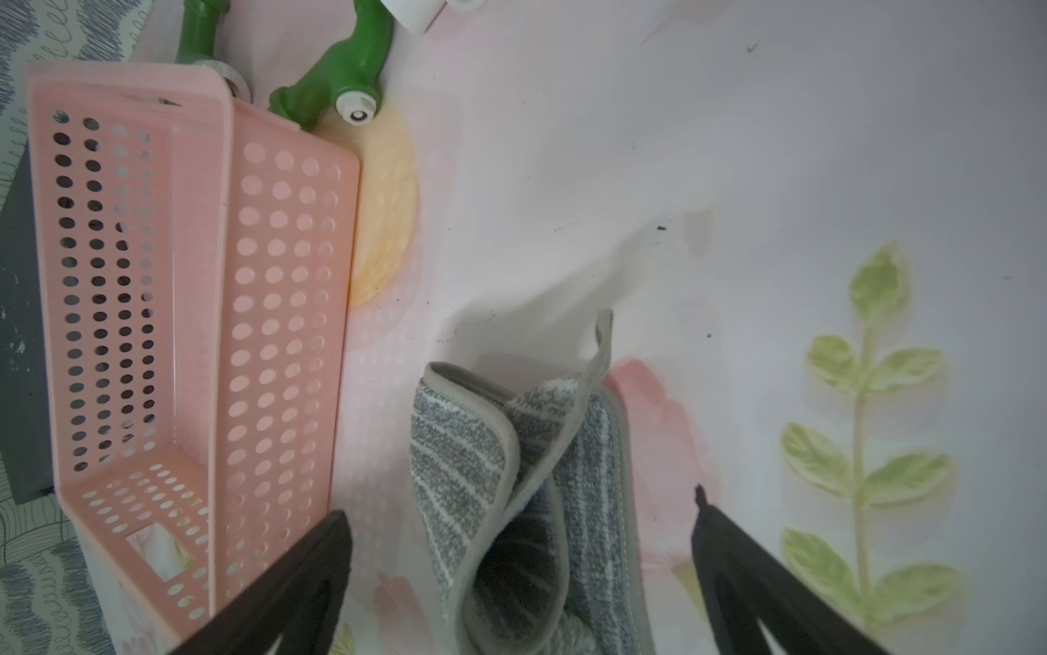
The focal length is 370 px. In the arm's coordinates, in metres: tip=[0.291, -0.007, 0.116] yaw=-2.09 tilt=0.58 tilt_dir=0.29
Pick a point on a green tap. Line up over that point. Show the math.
Green tap: at (340, 83)
Going straight down, the gripper lands at: (606, 415)
Offset right in the image ≈ -0.156 m
Offset up in the image ≈ 0.172 m
Image right, in the arm's axes = (cos(yaw), sin(yaw)) = (cos(-2.09), sin(-2.09)) = (-0.496, -0.868)
Image up, in the arm's axes = (-sin(yaw), cos(yaw)) = (0.868, -0.496)
Move = offset right * image right + offset up * image up = -0.156 * (-0.496, -0.868) + 0.172 * (0.868, -0.496) = (0.227, 0.050) m
Target = tip + move = (0.291, -0.007) + (0.227, 0.050) = (0.518, 0.043) m
Distance to move = sqrt(0.227^2 + 0.050^2) = 0.232 m
Lined up before moving (within 0.02 m)? 0.232 >= 0.02, so no
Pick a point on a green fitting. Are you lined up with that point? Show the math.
Green fitting: at (198, 33)
Going straight down, the gripper lands at: (606, 415)
Offset right in the image ≈ -0.320 m
Offset up in the image ≈ 0.245 m
Image right, in the arm's axes = (cos(yaw), sin(yaw)) = (cos(-2.09), sin(-2.09)) = (-0.496, -0.868)
Image up, in the arm's axes = (-sin(yaw), cos(yaw)) = (0.868, -0.496)
Move = offset right * image right + offset up * image up = -0.320 * (-0.496, -0.868) + 0.245 * (0.868, -0.496) = (0.371, 0.156) m
Target = tip + move = (0.291, -0.007) + (0.371, 0.156) = (0.662, 0.149) m
Distance to move = sqrt(0.371^2 + 0.156^2) = 0.402 m
Lined up (within 0.02 m)? 0.402 >= 0.02, so no
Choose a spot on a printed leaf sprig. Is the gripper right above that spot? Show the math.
Printed leaf sprig: at (918, 588)
Going straight down, the gripper lands at: (606, 415)
Offset right in the image ≈ 0.123 m
Offset up in the image ≈ -0.050 m
Image right, in the arm's axes = (cos(yaw), sin(yaw)) = (cos(-2.09), sin(-2.09)) = (-0.496, -0.868)
Image up, in the arm's axes = (-sin(yaw), cos(yaw)) = (0.868, -0.496)
Move = offset right * image right + offset up * image up = 0.123 * (-0.496, -0.868) + (-0.050) * (0.868, -0.496) = (-0.104, -0.082) m
Target = tip + move = (0.291, -0.007) + (-0.104, -0.082) = (0.187, -0.089) m
Distance to move = sqrt((-0.104)^2 + (-0.082)^2) = 0.132 m
Lined up (within 0.02 m)? 0.132 >= 0.02, so no
